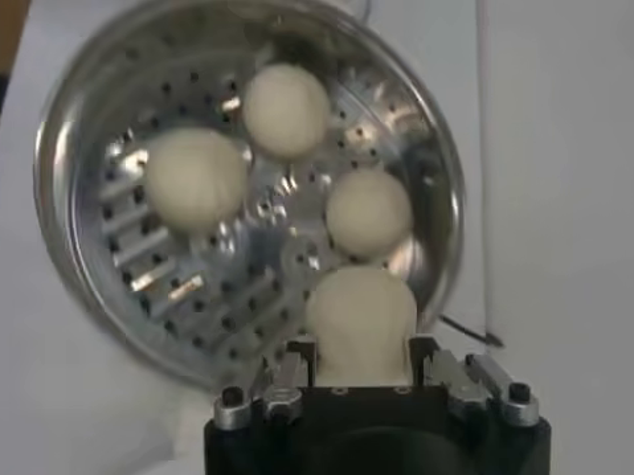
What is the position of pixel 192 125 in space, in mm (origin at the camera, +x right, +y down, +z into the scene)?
(-102, -92, 368)

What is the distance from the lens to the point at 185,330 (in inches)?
13.19

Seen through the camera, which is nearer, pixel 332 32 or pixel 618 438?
pixel 332 32

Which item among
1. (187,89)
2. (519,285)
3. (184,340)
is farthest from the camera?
(519,285)

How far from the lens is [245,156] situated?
0.378 meters

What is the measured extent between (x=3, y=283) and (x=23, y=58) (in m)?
0.243

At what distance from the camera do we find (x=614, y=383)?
0.453m

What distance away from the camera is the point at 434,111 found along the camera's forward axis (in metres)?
0.364

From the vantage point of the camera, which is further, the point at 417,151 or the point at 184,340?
the point at 417,151

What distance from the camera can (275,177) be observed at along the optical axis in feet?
1.265

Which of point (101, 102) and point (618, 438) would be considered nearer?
point (101, 102)

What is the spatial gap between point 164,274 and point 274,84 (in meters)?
0.171

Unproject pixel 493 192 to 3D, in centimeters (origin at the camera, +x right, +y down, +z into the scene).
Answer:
(24.6, -6.3, 59.9)

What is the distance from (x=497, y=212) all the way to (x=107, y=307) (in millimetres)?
487

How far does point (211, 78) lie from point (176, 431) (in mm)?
334

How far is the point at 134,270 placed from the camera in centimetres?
33.0

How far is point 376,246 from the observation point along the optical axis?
354 mm

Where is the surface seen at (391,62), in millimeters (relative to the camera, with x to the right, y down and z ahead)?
(62, -146, 366)

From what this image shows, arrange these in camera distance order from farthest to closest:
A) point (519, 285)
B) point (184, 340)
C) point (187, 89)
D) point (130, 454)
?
point (519, 285), point (130, 454), point (187, 89), point (184, 340)

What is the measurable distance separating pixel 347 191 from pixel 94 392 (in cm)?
30.6

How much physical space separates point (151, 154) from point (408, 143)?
211mm

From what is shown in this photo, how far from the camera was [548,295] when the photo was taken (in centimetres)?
52.2

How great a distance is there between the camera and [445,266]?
1.085 feet
